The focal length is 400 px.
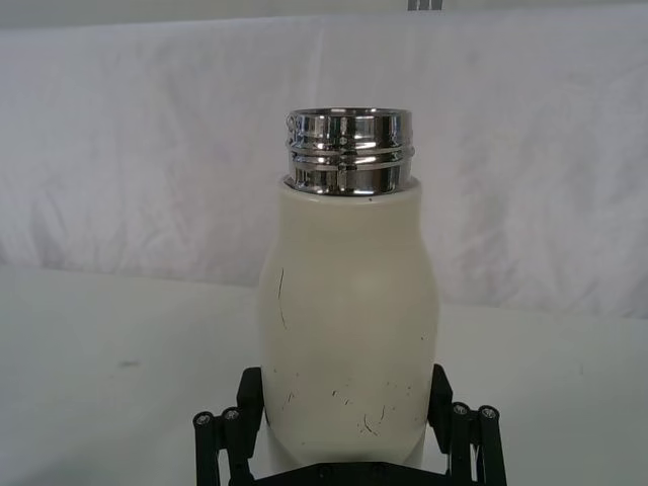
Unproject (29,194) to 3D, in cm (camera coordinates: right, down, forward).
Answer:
(-44.6, -8.2, 59.2)

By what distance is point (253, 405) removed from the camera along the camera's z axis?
155mm

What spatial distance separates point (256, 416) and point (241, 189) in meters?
0.404

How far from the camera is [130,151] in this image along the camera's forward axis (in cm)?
53.6

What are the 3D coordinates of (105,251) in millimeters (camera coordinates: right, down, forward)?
(-338, 3, 604)

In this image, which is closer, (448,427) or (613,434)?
(448,427)

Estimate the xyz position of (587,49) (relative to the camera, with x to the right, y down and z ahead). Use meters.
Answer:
(0.267, -0.206, 0.405)

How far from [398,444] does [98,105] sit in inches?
22.14

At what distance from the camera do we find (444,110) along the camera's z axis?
1.465 ft

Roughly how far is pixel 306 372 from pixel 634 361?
14.35 inches

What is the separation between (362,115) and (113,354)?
36.1cm

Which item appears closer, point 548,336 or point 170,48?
point 548,336

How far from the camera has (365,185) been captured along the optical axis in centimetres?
12.1

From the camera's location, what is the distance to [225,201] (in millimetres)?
534

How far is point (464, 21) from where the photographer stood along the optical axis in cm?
41.4

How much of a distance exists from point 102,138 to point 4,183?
195 millimetres

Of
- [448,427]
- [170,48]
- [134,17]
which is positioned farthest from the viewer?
[134,17]

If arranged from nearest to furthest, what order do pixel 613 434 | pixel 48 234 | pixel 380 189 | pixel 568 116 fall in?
pixel 380 189 < pixel 613 434 < pixel 568 116 < pixel 48 234

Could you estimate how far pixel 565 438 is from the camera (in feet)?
0.918

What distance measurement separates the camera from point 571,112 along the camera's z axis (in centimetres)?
42.7

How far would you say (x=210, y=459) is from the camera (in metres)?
0.137

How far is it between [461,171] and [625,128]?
173mm

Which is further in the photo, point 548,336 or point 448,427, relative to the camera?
point 548,336
